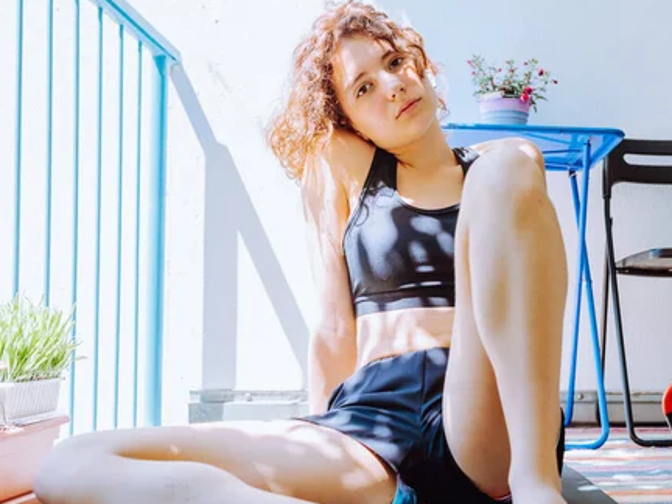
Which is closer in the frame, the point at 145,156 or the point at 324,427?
the point at 324,427

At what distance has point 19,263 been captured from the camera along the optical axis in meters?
1.56

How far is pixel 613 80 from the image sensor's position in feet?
7.87

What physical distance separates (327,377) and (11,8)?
1721mm

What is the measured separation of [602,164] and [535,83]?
1.15ft

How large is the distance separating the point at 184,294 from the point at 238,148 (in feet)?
1.63

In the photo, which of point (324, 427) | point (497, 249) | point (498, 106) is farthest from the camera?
point (498, 106)

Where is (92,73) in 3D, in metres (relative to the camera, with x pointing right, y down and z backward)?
(-0.67, -0.49, -2.09)

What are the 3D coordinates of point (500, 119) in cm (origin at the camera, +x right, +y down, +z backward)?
(46, -38, -208)

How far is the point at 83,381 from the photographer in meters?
2.31

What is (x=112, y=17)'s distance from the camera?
205cm

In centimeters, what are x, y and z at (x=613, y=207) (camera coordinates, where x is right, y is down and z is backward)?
(91, -15, -239)

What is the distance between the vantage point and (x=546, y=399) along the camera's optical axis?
86 cm

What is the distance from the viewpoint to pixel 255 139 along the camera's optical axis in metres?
2.41

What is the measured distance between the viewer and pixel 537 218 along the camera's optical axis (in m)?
0.90

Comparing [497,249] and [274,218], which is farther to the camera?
[274,218]

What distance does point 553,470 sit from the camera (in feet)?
2.82

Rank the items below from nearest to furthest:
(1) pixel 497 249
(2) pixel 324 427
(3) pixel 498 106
(1) pixel 497 249
(2) pixel 324 427
(3) pixel 498 106

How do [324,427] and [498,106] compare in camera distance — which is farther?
[498,106]

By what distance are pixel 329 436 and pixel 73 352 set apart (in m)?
0.93

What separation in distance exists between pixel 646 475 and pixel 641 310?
2.80ft

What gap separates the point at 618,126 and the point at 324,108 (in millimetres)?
1428

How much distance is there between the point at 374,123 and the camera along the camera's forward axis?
123 centimetres
